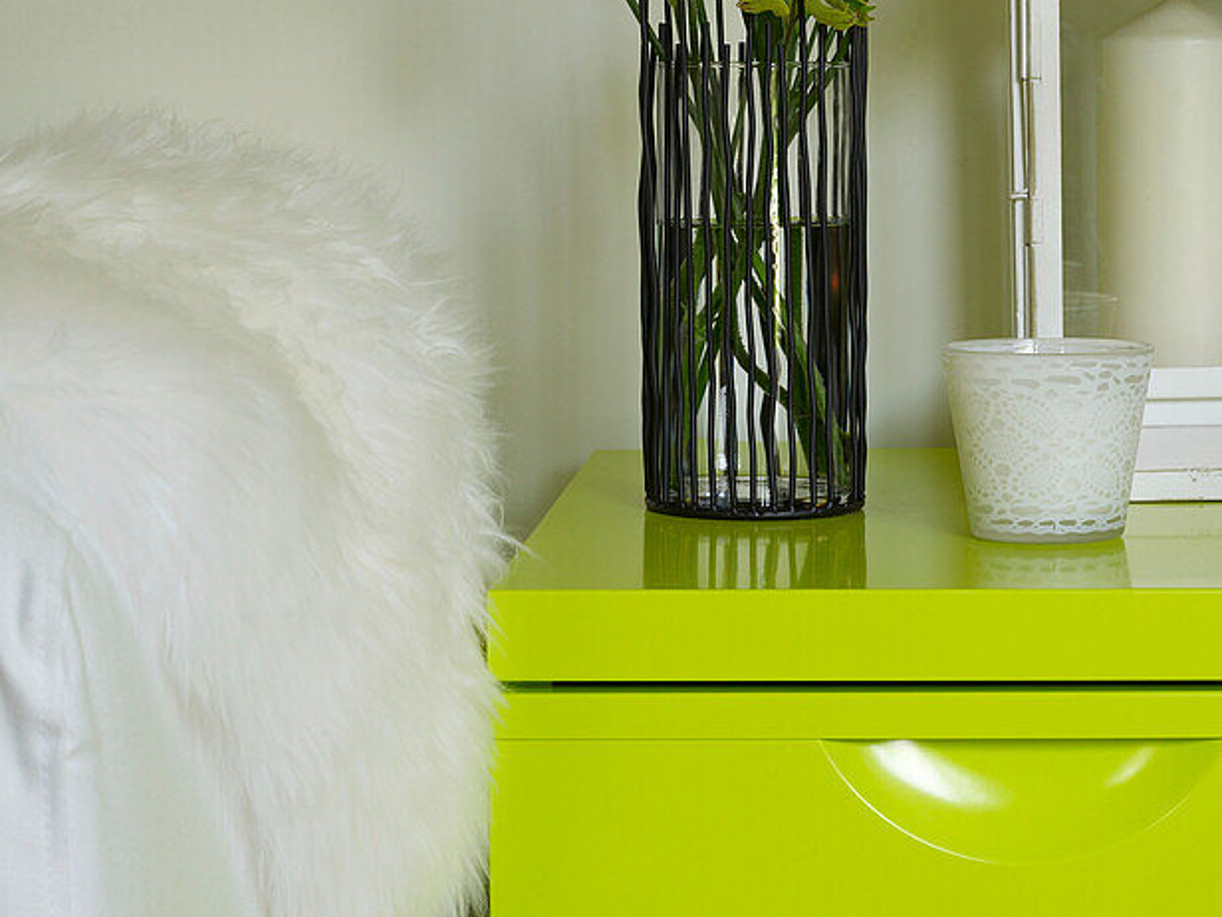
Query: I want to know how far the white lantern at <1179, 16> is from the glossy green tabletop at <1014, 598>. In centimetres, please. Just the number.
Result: 30.0
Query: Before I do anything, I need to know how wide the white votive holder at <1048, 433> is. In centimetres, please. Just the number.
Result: 8.3
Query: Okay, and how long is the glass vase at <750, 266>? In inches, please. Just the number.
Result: 8.3
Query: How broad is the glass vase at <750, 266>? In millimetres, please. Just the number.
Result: 96
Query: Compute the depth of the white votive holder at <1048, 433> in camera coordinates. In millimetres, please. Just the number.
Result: 1278
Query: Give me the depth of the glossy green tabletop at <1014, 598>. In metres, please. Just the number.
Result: 1.207
